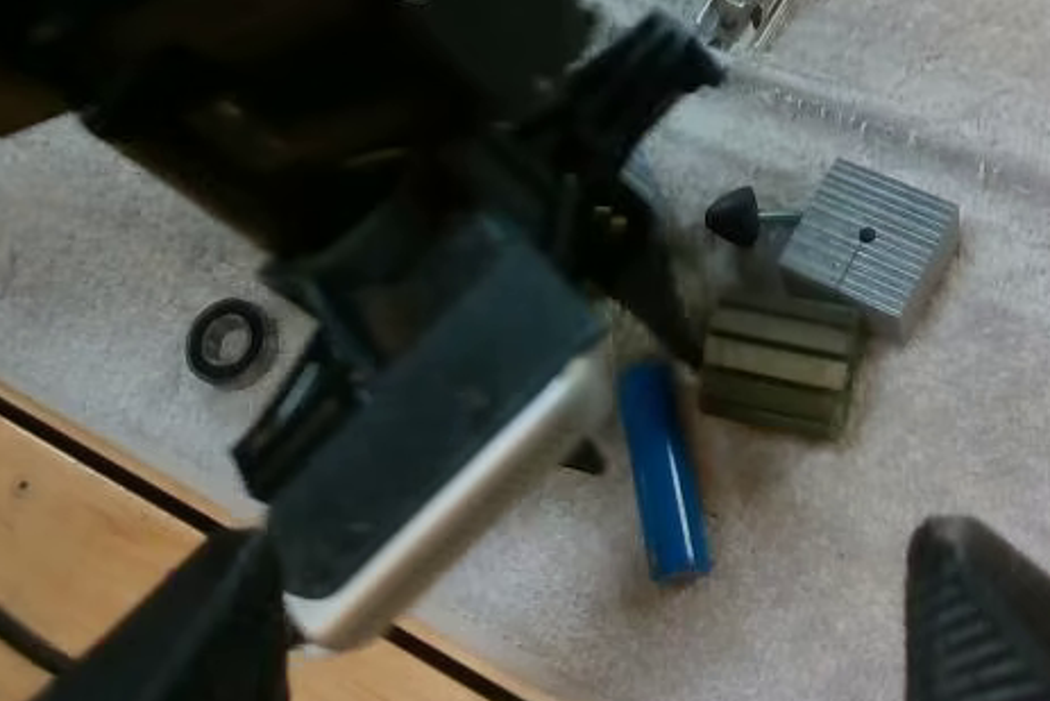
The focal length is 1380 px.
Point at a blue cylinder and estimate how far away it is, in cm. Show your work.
Location: (667, 491)
Endpoints: (644, 364), (682, 578)
Size in the image = √((682 − 644)² + (578 − 364)²) = 217 px
Physical size ≈ 6.5 cm
Distance from the camera = focal length × physical size / size in the image = 1380 × 6.5 / 217 = 41.3 cm
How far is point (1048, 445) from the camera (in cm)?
39.9
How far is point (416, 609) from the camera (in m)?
0.430
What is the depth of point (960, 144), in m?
0.440
